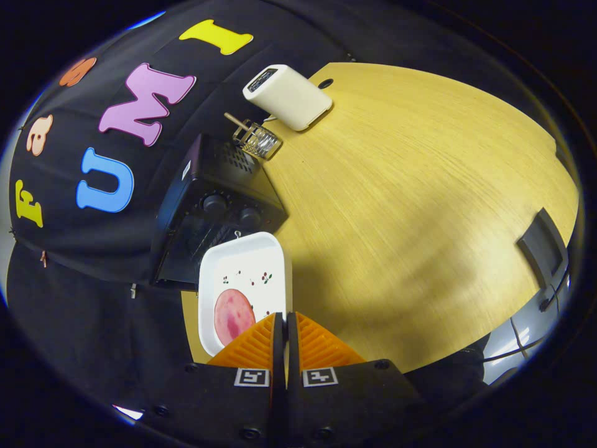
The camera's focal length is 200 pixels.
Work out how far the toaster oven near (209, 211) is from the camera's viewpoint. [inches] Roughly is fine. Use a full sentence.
From where the picture was taken, the toaster oven near (209, 211) is about 11 inches away.
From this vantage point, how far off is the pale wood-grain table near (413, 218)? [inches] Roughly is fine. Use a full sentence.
The distance between the lens and the pale wood-grain table near (413, 218) is 9 inches.
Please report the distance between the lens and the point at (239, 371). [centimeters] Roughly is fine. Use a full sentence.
The distance from the camera to the point at (239, 371) is 6 centimeters.
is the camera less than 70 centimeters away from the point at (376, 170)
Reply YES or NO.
YES.
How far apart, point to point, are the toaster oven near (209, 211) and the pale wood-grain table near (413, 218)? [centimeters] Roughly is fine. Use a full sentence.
The segment joining the toaster oven near (209, 211) and the pale wood-grain table near (413, 218) has a length of 29 centimeters.
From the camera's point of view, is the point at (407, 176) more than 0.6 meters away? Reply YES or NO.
NO.
